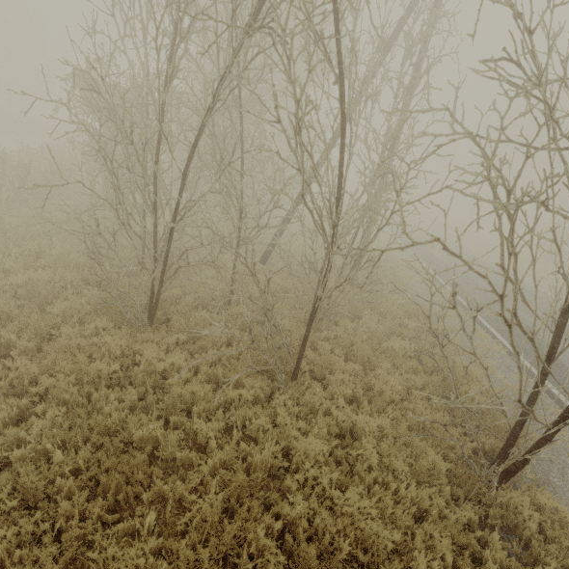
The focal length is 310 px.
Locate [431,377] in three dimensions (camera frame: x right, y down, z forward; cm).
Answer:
(361, 228, 748)

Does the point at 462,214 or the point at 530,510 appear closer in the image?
the point at 530,510

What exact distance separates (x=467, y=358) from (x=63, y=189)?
59.0 feet

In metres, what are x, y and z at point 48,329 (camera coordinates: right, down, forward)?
(-4.85, 0.93, 6.44)

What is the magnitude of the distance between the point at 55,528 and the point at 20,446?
153 cm

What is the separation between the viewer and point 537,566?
4.19 metres

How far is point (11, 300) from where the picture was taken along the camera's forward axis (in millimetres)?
6775

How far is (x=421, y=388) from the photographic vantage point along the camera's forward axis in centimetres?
732

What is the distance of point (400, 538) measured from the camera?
13.6ft

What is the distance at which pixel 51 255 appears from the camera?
9.50 meters

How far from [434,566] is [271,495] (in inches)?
88.6

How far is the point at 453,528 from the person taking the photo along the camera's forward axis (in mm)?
4157

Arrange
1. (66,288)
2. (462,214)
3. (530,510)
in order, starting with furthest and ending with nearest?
(462,214), (66,288), (530,510)

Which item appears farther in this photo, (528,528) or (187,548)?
(528,528)

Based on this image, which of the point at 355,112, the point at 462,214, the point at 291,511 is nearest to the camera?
the point at 291,511

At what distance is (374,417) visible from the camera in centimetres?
599

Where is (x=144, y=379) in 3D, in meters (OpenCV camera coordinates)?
(-2.61, 1.78, 5.80)

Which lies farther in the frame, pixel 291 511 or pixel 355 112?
pixel 355 112

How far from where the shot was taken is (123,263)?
22.0ft
